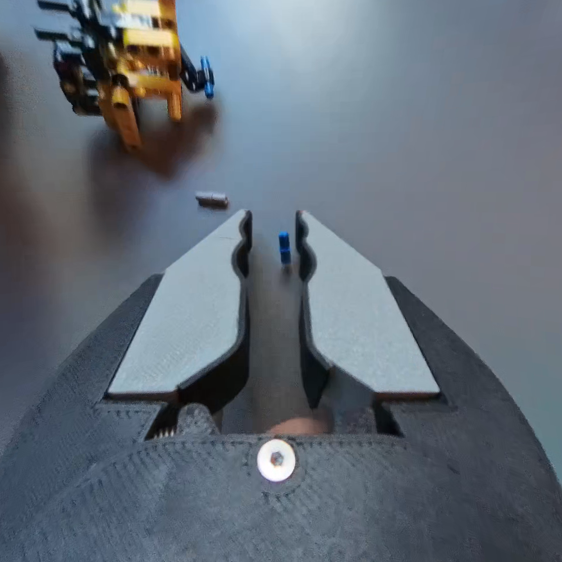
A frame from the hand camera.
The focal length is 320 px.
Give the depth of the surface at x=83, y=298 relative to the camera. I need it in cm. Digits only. 16.0
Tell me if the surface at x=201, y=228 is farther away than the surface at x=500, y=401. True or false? True.
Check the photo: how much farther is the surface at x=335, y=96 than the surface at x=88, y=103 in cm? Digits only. 2.4
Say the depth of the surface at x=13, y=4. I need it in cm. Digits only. 19.3
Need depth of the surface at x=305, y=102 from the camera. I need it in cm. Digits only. 17.0
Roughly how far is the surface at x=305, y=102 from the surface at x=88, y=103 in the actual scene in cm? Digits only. 11.3
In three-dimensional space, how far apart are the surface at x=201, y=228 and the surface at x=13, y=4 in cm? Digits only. 22.2
